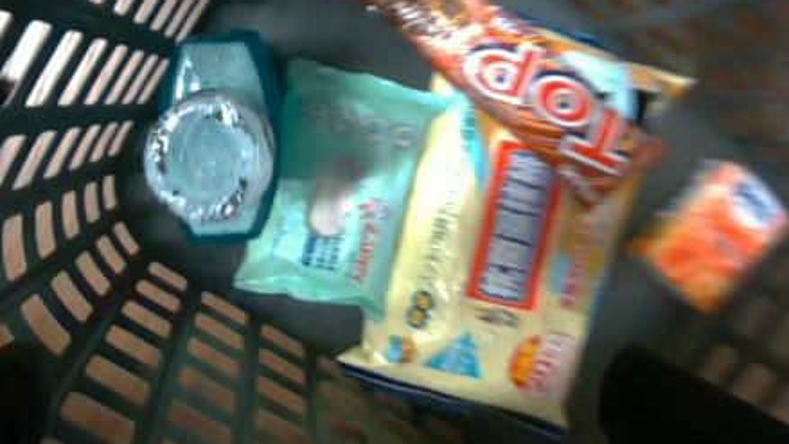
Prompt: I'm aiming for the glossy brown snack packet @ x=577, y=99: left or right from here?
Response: right

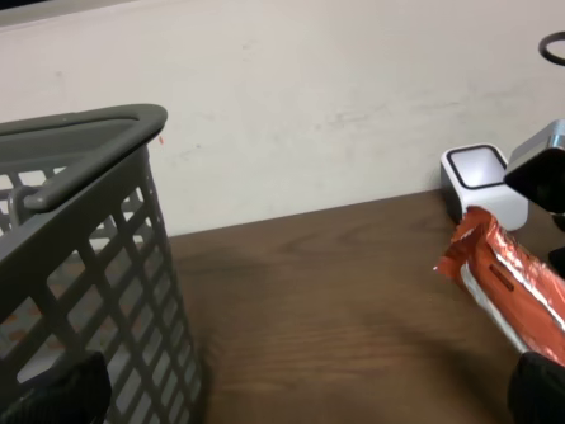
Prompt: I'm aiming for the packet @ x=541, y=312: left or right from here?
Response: right

